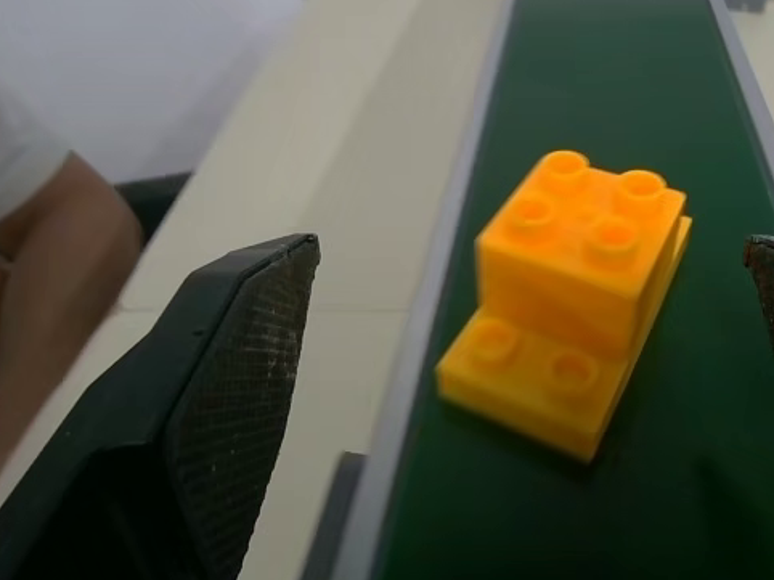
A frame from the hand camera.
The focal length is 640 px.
### Can the hand, opened 5 centimetres, get around the yellow-orange block located at (x=577, y=296)?
[A] Yes [B] No
A

### The yellow-orange block located at (x=577, y=296) — depth?
[A] 5.0 centimetres [B] 53.0 centimetres [C] 11.0 centimetres [D] 24.2 centimetres
C

